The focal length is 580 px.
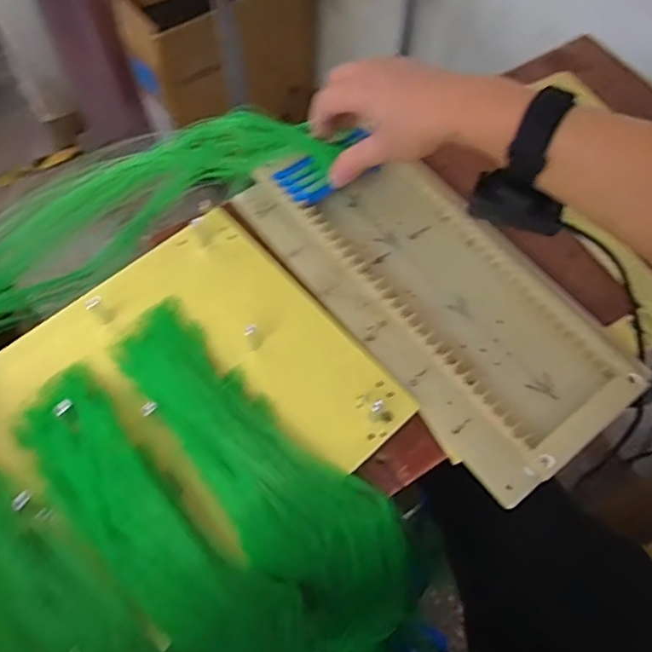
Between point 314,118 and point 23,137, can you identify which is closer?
point 314,118

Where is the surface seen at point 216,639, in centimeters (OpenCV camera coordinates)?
(-6.8, 19.5, 36.1)

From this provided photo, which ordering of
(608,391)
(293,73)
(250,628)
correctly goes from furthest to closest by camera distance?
(293,73)
(608,391)
(250,628)

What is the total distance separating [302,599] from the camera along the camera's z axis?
1.292 feet

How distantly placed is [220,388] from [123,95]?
4.139 feet

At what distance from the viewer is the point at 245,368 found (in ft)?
1.44

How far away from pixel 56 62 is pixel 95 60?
0.408ft

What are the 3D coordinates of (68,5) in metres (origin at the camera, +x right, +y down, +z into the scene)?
(-0.573, -0.714, 1.288)

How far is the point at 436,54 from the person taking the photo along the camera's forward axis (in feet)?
3.01

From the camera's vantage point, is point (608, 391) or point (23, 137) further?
point (23, 137)

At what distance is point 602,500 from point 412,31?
862 millimetres

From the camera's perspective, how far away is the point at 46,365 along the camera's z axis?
0.43 meters

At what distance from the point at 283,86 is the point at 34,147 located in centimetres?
83.2

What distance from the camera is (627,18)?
91.9 centimetres

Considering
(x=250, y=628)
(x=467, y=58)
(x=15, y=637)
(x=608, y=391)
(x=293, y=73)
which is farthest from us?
(x=293, y=73)

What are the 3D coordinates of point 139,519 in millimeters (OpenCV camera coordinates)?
(-114, 118, 354)

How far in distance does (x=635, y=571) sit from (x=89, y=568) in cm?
50.6

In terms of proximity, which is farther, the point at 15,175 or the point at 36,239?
the point at 15,175

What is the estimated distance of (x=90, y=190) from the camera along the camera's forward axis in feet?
1.60

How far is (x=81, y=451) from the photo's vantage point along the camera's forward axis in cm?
37.2

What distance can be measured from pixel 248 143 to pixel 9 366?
0.842 feet

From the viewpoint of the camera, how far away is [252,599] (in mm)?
370

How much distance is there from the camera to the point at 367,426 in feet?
1.39
